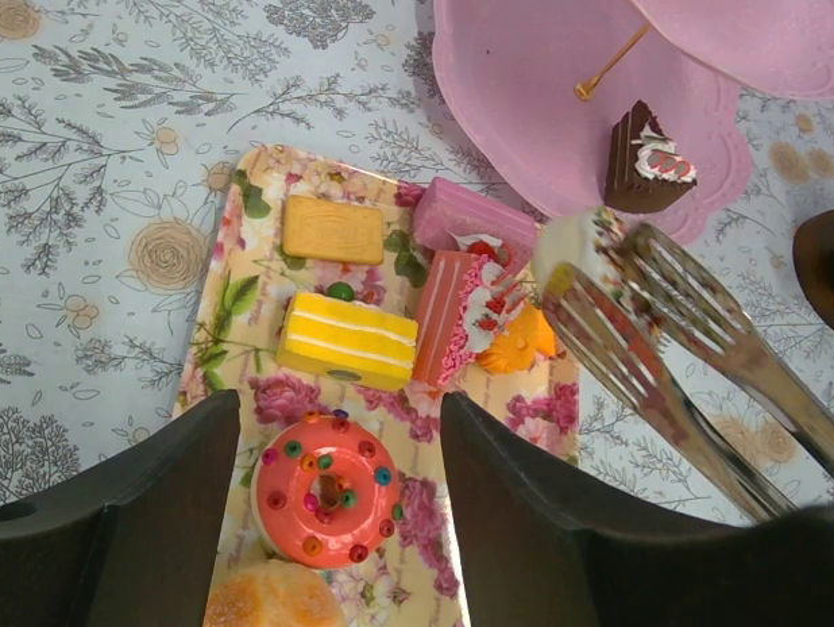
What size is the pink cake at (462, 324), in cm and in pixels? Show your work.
Physical span ≈ 6.8 cm
Edges: (441, 386), (486, 257)
Span in the image = sqrt((486 - 441)^2 + (386 - 257)^2) = 137 px
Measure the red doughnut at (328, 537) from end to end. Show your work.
Physical span ≈ 6.5 cm
Edges: (271, 547), (378, 440)
Span in the image = sqrt((378 - 271)^2 + (547 - 440)^2) = 151 px
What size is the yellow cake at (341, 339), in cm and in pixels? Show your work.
Physical span ≈ 6.5 cm
Edges: (283, 326), (413, 356)
Span in the image = sqrt((413 - 283)^2 + (356 - 326)^2) = 133 px
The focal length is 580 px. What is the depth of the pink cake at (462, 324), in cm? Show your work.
Depth = focal length * physical span / span in the image = 580 * 6.8 / 137 = 28.8 cm
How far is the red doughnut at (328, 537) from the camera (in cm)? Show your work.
Depth = focal length * physical span / span in the image = 580 * 6.5 / 151 = 25.0 cm
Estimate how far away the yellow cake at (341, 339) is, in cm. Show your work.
Depth = focal length * physical span / span in the image = 580 * 6.5 / 133 = 28.3 cm
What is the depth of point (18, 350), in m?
0.266
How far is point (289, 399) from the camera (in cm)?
29.1
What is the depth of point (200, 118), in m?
0.328
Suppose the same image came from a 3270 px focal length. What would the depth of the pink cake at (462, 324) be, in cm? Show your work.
Depth = focal length * physical span / span in the image = 3270 * 6.8 / 137 = 162.3 cm
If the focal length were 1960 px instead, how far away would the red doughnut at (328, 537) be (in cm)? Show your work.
Depth = focal length * physical span / span in the image = 1960 * 6.5 / 151 = 84.4 cm
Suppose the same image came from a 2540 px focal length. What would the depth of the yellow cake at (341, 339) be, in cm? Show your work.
Depth = focal length * physical span / span in the image = 2540 * 6.5 / 133 = 124.1 cm
